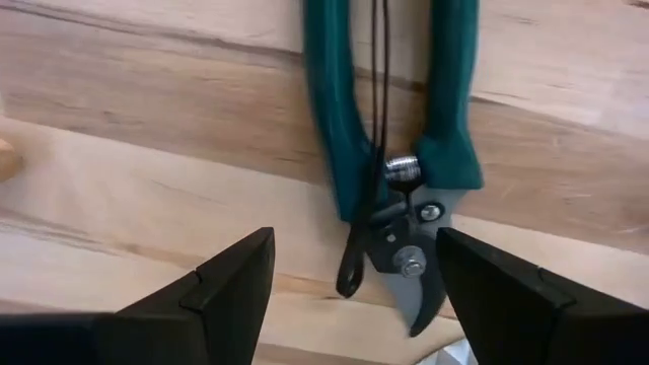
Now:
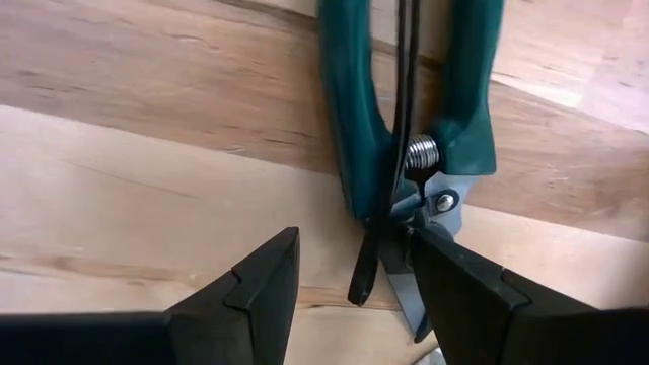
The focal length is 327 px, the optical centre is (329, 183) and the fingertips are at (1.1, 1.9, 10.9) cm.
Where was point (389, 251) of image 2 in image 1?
[378, 252]
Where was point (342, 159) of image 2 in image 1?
[330, 172]
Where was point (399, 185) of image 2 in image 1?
[379, 194]
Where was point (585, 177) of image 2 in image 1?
[609, 194]
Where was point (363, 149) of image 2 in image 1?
[344, 163]
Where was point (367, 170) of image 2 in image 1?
[350, 181]
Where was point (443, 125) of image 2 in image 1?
[424, 143]
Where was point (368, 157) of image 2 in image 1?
[350, 170]
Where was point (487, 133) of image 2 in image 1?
[469, 151]
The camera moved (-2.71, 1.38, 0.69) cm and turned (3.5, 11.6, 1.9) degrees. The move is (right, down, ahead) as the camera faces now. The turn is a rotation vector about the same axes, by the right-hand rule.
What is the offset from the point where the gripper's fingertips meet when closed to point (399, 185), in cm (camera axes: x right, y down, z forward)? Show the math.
Match in image 1: (379, 194)
Lens distortion: small
With the camera's turn undone = (379, 194) rotated by (-3.5, -11.6, -1.9) degrees = (313, 213)
Parallax in x = 313 − 399 = -86 px
Pixels from centre = 313 − 329 = -16 px
Depth = (focal length × move right − pixels from centre × move ahead) ÷ parallax = (327 × (-2.71) − (-16) × 0.69) ÷ (-86) = (-886.17 − (-11.04)) ÷ (-86) = -875.13 ÷ (-86) = 10.2 cm
Right of the camera = (x − centre x) × depth ÷ focal length = (399 − 329) × 10.2 ÷ 327 = 2.2 cm
Down from the camera = (y − centre y) × depth ÷ focal length = (185 − 183) × 10.2 ÷ 327 = 0.1 cm
From the fingertips = (right, down, depth) − fingertips = (2.2, 0.1, 10.2) − (1.1, 1.9, 10.9) = (1.1, -1.8, -0.7) cm
Between the fingers? no
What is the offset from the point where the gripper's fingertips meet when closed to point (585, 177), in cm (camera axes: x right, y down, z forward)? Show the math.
Match in image 1: (609, 194)
Lens distortion: small
With the camera's turn undone = (609, 194) rotated by (-3.5, -11.6, -1.9) degrees = (511, 204)
Parallax in x = 511 − 585 = -74 px
Pixels from centre = 511 − 329 = 182 px
Depth = (focal length × move right − pixels from centre × move ahead) ÷ parallax = (327 × (-2.71) − 182 × 0.69) ÷ (-74) = (-886.17 − 125.58) ÷ (-74) = -1011.75 ÷ (-74) = 13.7 cm
Right of the camera ≈ 10.9 cm
Down from the camera ≈ -0.2 cm
From the fingertips = (right, down, depth) − fingertips = (10.9, -0.2, 13.7) − (1.1, 1.9, 10.9) = (9.8, -2.1, 2.8) cm
Between the fingers? no
